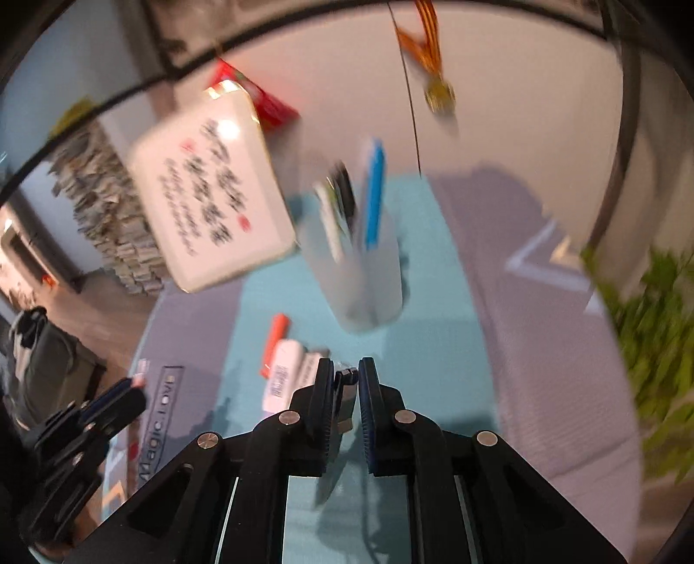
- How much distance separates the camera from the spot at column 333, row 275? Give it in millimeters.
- 184 mm
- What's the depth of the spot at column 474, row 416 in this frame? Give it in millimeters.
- 170 mm
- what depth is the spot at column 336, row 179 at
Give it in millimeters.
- 196 mm
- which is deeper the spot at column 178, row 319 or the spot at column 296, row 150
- the spot at column 296, row 150
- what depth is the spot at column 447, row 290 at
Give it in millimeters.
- 247 mm
